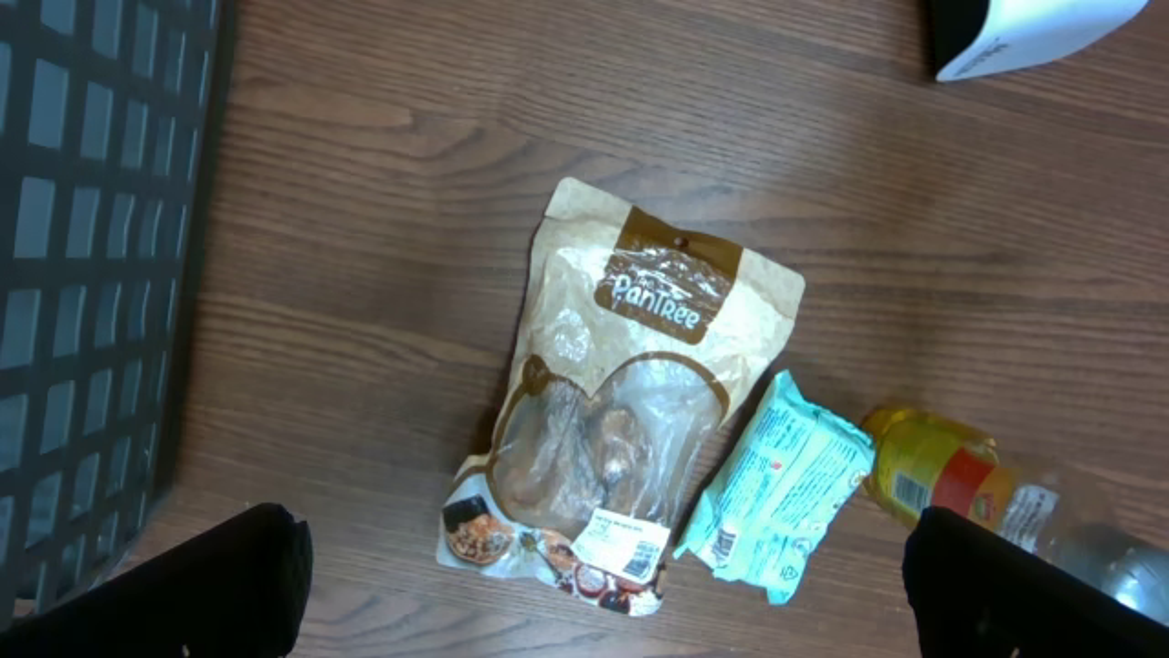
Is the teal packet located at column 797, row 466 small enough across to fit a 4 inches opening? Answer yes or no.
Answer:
Yes.
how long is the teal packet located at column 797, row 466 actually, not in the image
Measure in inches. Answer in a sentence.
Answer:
From one end to the other, the teal packet located at column 797, row 466 is roughly 4.6 inches.
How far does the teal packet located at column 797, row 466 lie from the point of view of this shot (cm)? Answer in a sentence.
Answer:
The teal packet located at column 797, row 466 sits 33.6 centimeters from the camera.
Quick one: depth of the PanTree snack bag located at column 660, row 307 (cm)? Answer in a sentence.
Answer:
The PanTree snack bag located at column 660, row 307 appears at a camera distance of 33.1 centimeters.
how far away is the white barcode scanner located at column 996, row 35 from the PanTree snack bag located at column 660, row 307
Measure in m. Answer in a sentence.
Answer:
The actual distance between the PanTree snack bag located at column 660, row 307 and the white barcode scanner located at column 996, row 35 is close to 0.217 meters.
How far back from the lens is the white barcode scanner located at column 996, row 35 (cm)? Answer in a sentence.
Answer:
Along the camera's viewing axis, the white barcode scanner located at column 996, row 35 is 29.5 centimeters out.
